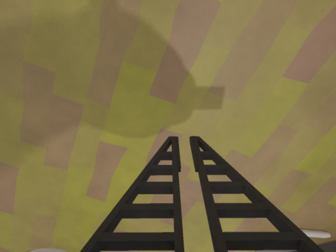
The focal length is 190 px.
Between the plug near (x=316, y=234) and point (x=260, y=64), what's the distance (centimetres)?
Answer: Looks like 21.7 cm.
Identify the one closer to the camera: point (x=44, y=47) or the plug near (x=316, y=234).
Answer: The nearer one is point (x=44, y=47).
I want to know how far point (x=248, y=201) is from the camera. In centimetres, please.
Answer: It's roughly 20.5 cm from the lens.
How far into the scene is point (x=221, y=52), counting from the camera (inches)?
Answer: 5.3 in.
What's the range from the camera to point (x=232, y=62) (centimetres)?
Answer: 13.8 cm from the camera.
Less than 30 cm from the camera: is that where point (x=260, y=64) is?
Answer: yes
